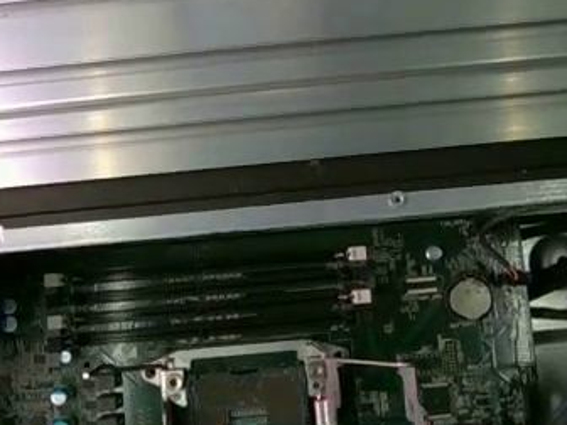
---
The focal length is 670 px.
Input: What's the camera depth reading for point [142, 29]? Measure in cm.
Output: Around 37.7 cm.
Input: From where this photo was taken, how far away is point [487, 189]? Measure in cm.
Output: Around 18.8 cm.
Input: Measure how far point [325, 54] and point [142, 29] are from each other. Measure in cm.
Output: Around 10.4 cm.
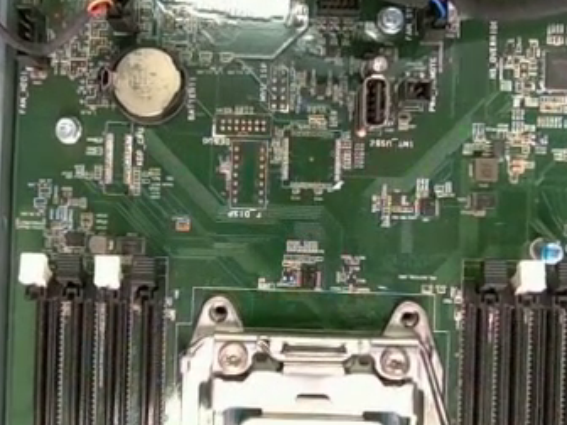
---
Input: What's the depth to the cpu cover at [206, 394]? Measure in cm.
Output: Around 19.2 cm.
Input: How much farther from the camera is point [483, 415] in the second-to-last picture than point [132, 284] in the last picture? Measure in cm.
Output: 14.6 cm.
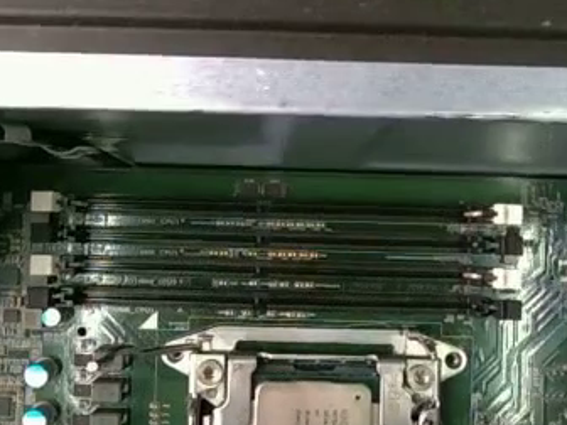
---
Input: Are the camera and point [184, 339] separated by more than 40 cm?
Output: No.
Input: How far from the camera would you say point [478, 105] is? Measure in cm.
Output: Around 8.1 cm.
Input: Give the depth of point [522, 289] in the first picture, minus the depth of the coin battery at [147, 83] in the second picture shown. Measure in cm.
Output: 14.3 cm.
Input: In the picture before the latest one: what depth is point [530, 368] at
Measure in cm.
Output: Around 19.4 cm.
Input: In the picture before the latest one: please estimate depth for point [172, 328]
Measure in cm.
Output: Around 19.6 cm.
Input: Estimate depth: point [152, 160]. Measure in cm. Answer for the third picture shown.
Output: Around 22.5 cm.
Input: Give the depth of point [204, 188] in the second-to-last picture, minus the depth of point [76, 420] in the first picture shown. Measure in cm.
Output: -13.1 cm.
